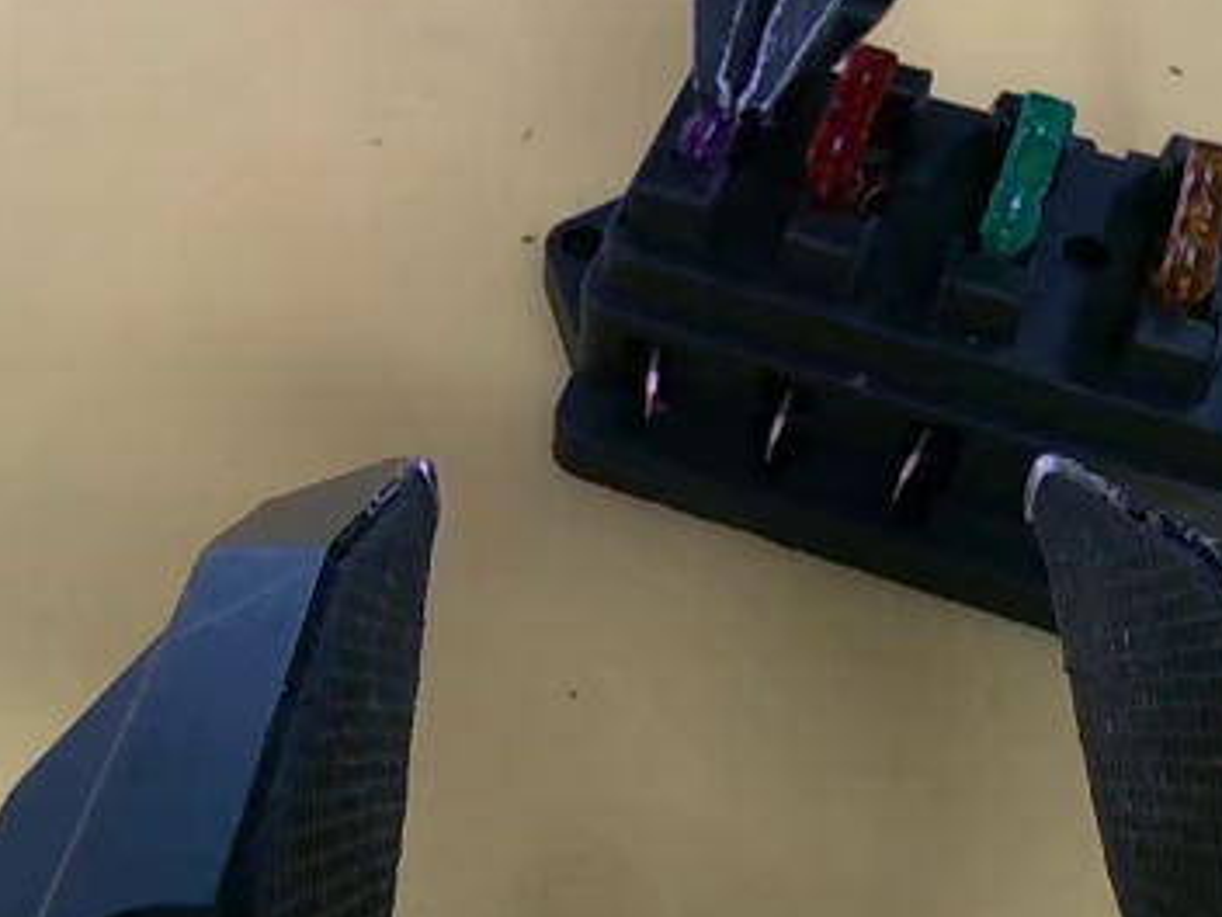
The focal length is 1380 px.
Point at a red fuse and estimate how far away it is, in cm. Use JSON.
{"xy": [862, 78], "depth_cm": 12.9}
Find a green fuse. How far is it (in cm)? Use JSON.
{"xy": [1046, 119], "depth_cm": 13.1}
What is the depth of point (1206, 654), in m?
0.073
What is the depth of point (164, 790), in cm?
6.1
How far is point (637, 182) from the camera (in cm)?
13.0
